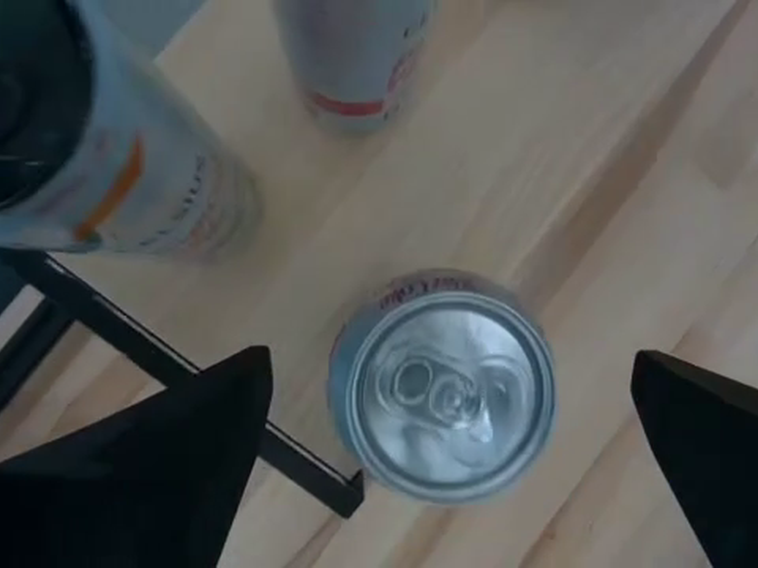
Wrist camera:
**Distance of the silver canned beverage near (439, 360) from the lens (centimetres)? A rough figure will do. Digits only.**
13

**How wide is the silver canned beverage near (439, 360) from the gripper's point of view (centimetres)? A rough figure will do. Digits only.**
6

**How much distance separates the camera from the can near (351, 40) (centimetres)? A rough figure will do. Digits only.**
15

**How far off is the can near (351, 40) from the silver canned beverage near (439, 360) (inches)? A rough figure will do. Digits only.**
4

